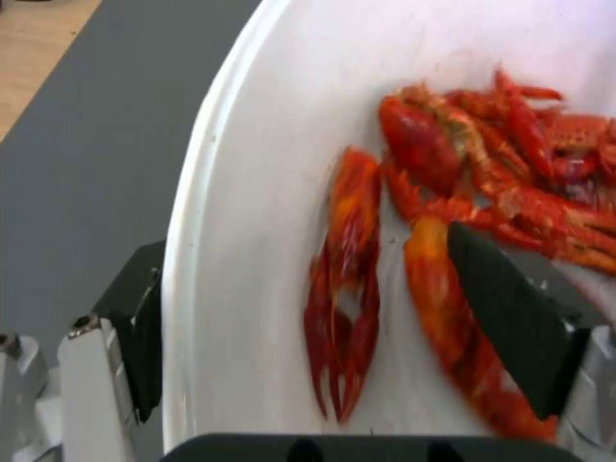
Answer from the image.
**Question:** So which is further, pixel x=144, y=337 or the red shells at pixel x=487, y=167?
**Answer:** the red shells at pixel x=487, y=167

**Question:** So which is further, pixel x=437, y=160 or pixel x=17, y=146?
**Answer:** pixel x=17, y=146

**Question:** So which is further, pixel x=419, y=165 or pixel x=198, y=68?
**Answer:** pixel x=198, y=68

**Question:** So which is further, pixel x=212, y=18 or pixel x=21, y=197?
**Answer:** pixel x=212, y=18

